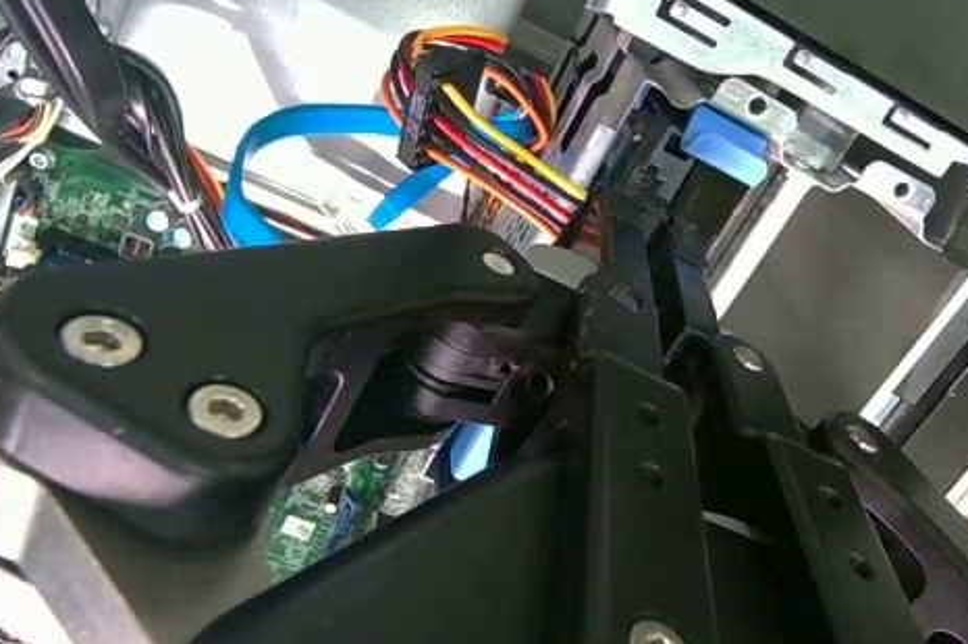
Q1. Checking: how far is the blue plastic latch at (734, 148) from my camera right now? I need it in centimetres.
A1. 15.5 centimetres

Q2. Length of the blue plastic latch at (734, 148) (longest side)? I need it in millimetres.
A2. 17 millimetres

